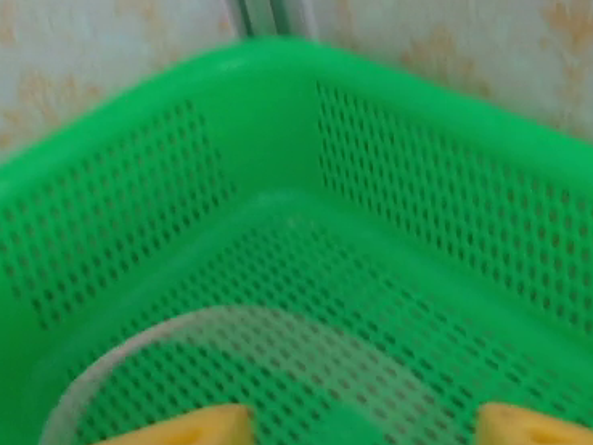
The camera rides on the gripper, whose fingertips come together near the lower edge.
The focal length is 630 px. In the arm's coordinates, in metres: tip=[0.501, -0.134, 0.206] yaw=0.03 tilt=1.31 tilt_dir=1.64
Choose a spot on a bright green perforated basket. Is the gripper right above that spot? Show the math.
Bright green perforated basket: at (518, 220)
Spot straight below the gripper: below the picture
Offset right in the picture: about 0.053 m
Offset up in the picture: about 0.161 m
Picture right, in the arm's axes = (cos(yaw), sin(yaw)) = (cos(0.03), sin(0.03)) = (1.000, 0.030)
Picture up, in the arm's axes = (-sin(yaw), cos(yaw)) = (-0.030, 1.000)
Move = offset right * picture right + offset up * picture up = 0.053 * (1.000, 0.030) + 0.161 * (-0.030, 1.000) = (0.048, 0.163) m
Target = tip + move = (0.501, -0.134) + (0.048, 0.163) = (0.549, 0.029) m
Distance to move = sqrt(0.048^2 + 0.163^2) = 0.170 m
Lined up (within 0.02 m)? 0.170 >= 0.02, so no
